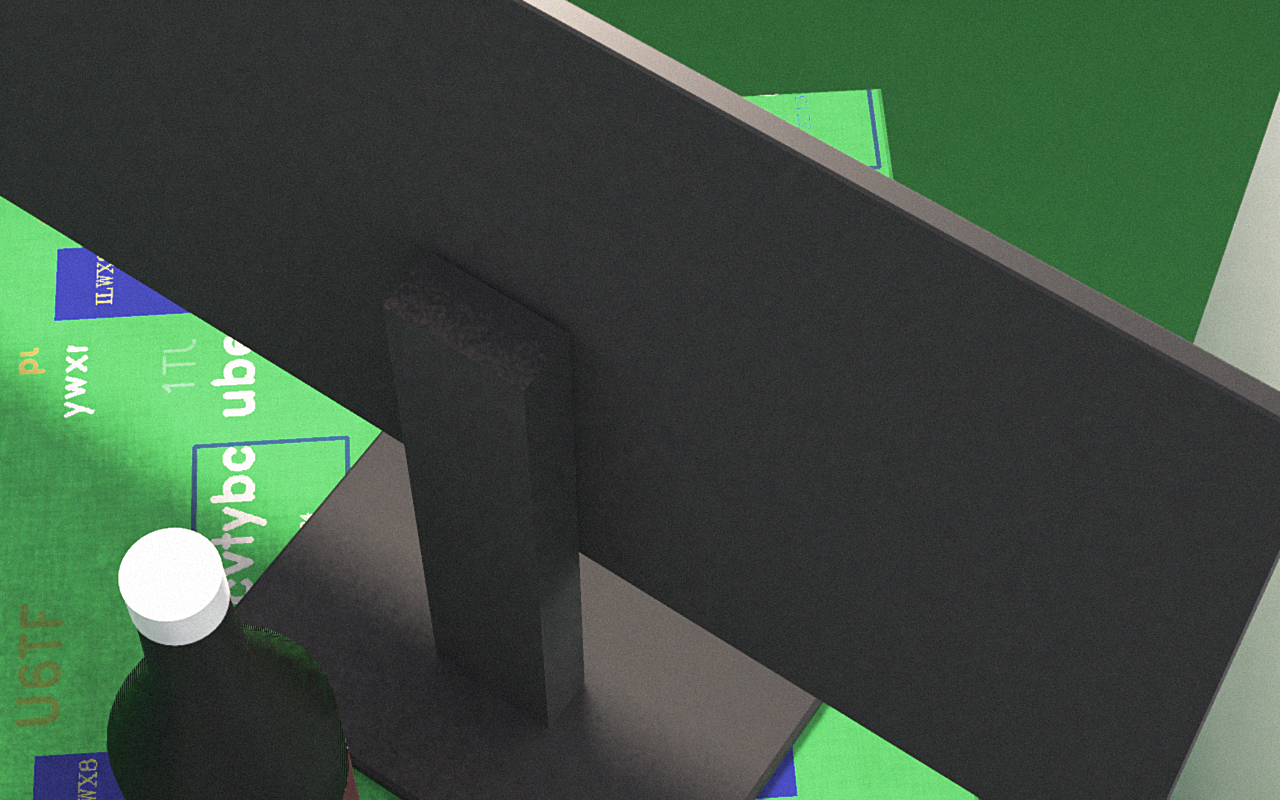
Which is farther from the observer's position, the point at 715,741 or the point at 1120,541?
the point at 715,741

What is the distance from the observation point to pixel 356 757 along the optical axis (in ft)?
3.54

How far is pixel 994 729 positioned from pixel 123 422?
44.1 centimetres

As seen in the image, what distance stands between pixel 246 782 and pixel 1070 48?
140.0 cm

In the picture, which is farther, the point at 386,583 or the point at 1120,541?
the point at 386,583

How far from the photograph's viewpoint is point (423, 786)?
3.522 ft

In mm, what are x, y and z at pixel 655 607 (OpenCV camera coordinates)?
(6, 84, 1112)

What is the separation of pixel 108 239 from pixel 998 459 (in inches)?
16.52

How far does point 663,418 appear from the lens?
871 mm

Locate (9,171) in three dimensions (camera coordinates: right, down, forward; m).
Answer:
(-0.242, -0.088, 1.050)

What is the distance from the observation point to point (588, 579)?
1118mm

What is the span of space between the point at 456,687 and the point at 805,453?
1.011 ft

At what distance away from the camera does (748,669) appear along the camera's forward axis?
1.10 m

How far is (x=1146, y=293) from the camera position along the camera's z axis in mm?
2016

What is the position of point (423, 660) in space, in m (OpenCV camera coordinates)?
(-0.087, 0.105, 1.100)

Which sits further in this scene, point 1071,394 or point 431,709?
point 431,709

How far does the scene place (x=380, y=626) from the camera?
110.8 centimetres

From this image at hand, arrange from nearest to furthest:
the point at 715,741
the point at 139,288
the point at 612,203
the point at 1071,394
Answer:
the point at 1071,394
the point at 612,203
the point at 715,741
the point at 139,288

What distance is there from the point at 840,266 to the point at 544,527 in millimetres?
240

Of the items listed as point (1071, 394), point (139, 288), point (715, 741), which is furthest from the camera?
point (139, 288)

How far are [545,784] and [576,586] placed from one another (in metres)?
0.10

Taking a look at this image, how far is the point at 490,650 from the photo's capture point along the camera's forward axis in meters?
1.05

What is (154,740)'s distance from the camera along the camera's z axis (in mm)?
859
